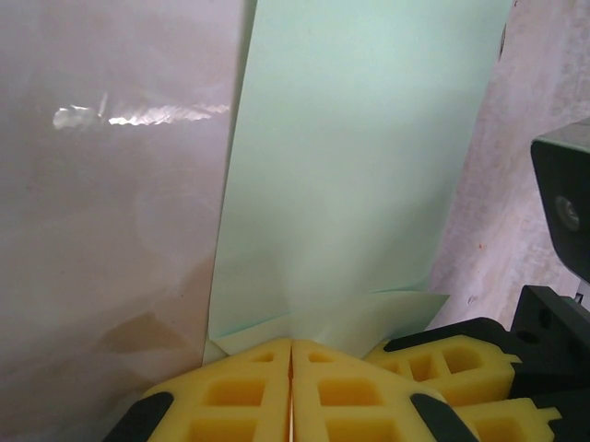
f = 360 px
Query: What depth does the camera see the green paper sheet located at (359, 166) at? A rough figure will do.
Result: 9 centimeters.
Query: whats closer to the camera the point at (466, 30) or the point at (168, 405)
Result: The point at (168, 405).
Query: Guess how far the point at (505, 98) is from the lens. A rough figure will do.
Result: 15 centimeters.
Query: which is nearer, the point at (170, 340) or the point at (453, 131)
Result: The point at (170, 340).
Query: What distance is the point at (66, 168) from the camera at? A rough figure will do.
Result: 5 centimeters.
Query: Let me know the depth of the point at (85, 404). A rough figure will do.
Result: 6 centimeters.
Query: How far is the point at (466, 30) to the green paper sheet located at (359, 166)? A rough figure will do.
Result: 6 centimeters.
